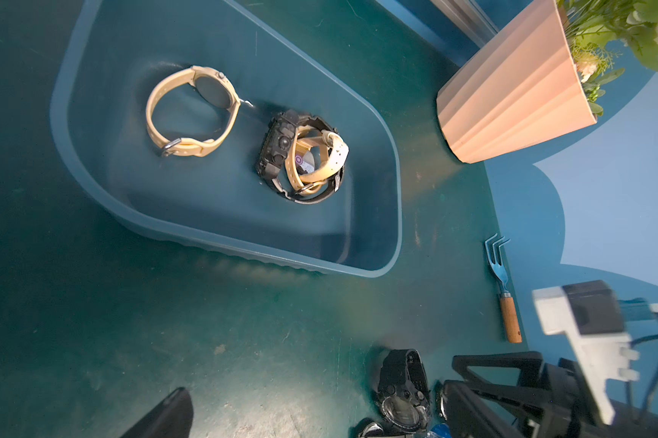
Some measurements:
- Is the tan watch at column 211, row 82 situated within 100 mm of the tips of the gripper's fingers, straight-line?
- no
- Is it more than 300 mm in a straight line from the gripper's fingertips to the blue-grey storage box at column 203, row 202?
- no
